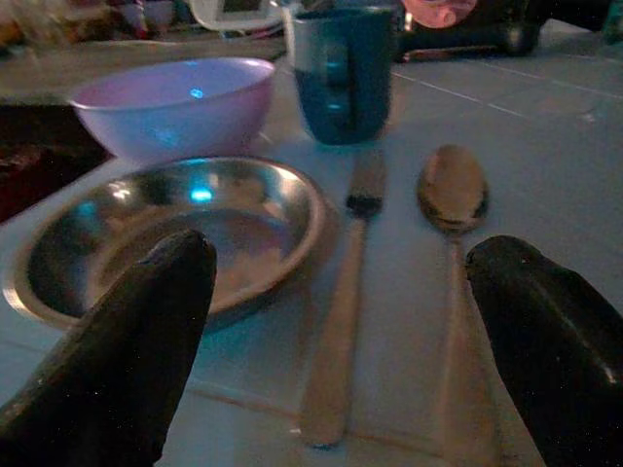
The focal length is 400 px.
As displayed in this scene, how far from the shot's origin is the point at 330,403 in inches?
4.94

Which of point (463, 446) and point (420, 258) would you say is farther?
point (420, 258)

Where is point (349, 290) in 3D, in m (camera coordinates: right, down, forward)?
(0.017, 0.026, 0.166)

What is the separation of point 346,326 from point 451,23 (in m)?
0.57

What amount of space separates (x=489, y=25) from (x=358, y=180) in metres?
0.38

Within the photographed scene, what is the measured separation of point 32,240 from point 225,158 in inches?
4.13

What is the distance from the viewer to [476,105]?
35.0 cm

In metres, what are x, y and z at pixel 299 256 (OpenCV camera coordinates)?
(-0.004, 0.011, 0.156)

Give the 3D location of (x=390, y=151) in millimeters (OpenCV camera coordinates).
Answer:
(58, -56, 284)

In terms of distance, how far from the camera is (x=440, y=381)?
128 mm

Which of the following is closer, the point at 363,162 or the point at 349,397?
the point at 349,397

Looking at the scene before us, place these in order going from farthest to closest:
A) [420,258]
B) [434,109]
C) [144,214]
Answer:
[434,109], [144,214], [420,258]

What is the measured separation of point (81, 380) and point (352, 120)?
0.25m

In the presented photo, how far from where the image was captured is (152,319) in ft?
0.22

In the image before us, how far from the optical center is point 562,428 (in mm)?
66

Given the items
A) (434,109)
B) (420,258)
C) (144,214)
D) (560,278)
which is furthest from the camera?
(434,109)

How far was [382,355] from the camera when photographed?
0.453 feet

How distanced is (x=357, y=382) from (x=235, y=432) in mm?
42

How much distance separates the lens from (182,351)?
0.262ft

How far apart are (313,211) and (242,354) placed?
0.07 meters

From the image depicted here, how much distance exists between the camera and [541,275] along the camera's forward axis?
74mm

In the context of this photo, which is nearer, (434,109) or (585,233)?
(585,233)

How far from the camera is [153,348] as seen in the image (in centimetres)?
6.8
